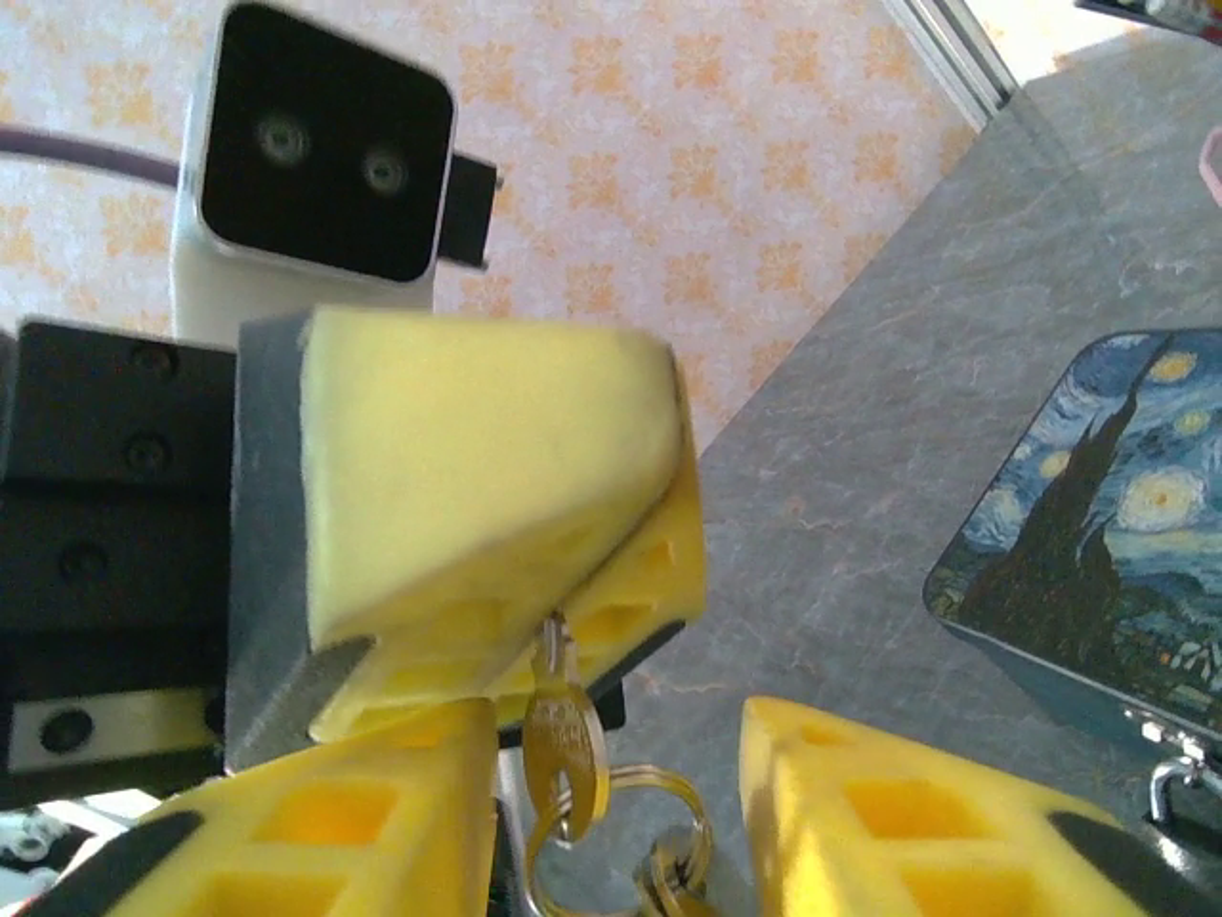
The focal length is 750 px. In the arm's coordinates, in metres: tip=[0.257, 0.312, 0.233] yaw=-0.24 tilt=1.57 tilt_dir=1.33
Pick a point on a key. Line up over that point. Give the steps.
Key: at (558, 734)
Spot straight below the gripper: (621, 733)
Gap right in the picture ≈ -0.001 m
Gap up in the picture ≈ -0.006 m
Picture right, in the arm's axes = (cos(yaw), sin(yaw)) = (cos(-0.24), sin(-0.24)) = (0.971, -0.238)
Picture up, in the arm's axes = (-sin(yaw), cos(yaw)) = (0.238, 0.971)
Move = gap right × picture right + gap up × picture up = -0.001 × (0.971, -0.238) + (-0.006) × (0.238, 0.971) = (-0.002, -0.006) m
Goal = tip + move = (0.257, 0.312) + (-0.002, -0.006) = (0.255, 0.306) m
Length of the move = √((-0.002)² + (-0.006)²) = 0.006 m
Lined up to begin with (within 0.02 m)? 0.006 < 0.02, so yes
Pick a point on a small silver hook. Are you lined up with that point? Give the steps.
Small silver hook: at (1167, 774)
Spot straight below the gripper: (621, 733)
Gap right in the picture ≈ 0.039 m
Gap up in the picture ≈ 0.075 m (measured parallel to the ground, though from here the point appears below the landing spot)
Picture right, in the arm's axes = (cos(yaw), sin(yaw)) = (cos(-0.24), sin(-0.24)) = (0.971, -0.238)
Picture up, in the arm's axes = (-sin(yaw), cos(yaw)) = (0.238, 0.971)
Move = gap right × picture right + gap up × picture up = 0.039 × (0.971, -0.238) + 0.075 × (0.238, 0.971) = (0.056, 0.064) m
Goal = tip + move = (0.257, 0.312) + (0.056, 0.064) = (0.313, 0.376) m
Length of the move = √(0.056² + 0.064²) = 0.085 m
Lined up (within 0.02 m)? 0.085 ≥ 0.02, so no
